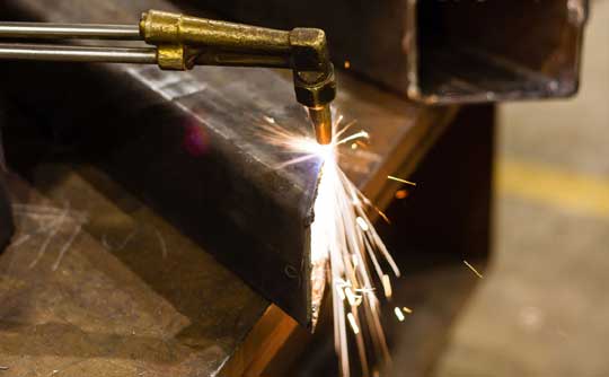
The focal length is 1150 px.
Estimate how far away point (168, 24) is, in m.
0.798
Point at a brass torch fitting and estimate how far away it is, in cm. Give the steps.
Location: (248, 51)
Edge pixels: (140, 22), (334, 82)
Apparent size = √((334 - 140)² + (82 - 22)²) = 203 px
Physical size ≈ 14.2 cm
Distance from the camera = focal length · physical size / apparent size = 1150 · 14.2 / 203 = 80.4 cm
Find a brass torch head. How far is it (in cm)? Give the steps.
Location: (317, 99)
Edge pixels: (312, 72), (325, 143)
Apparent size = √((325 - 312)² + (143 - 72)²) = 72 px
Physical size ≈ 5.1 cm
Distance from the camera = focal length · physical size / apparent size = 1150 · 5.1 / 72 = 81.5 cm
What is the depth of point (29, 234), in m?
0.976
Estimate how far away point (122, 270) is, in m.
0.938
